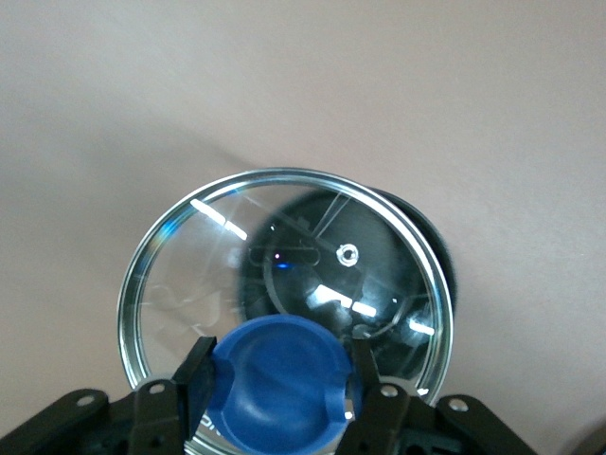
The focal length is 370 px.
Looking at the surface at (x=388, y=249) and the surface at (x=454, y=181), what sits nearer the lens is the surface at (x=388, y=249).
The picture puts the surface at (x=5, y=282) at a depth of thirty-nine centimetres.
Looking at the surface at (x=121, y=63) and the surface at (x=341, y=253), the camera sits closer to the surface at (x=341, y=253).
The surface at (x=486, y=180) appears at a camera distance of thirty-five centimetres.
The vector from the surface at (x=486, y=180) to the surface at (x=201, y=105) has a length of twenty-eight centimetres.
Seen from the camera, the surface at (x=201, y=105) lies at a depth of thirty-five centimetres.
The distance of the surface at (x=5, y=282) from the surface at (x=454, y=181) is about forty-seven centimetres.
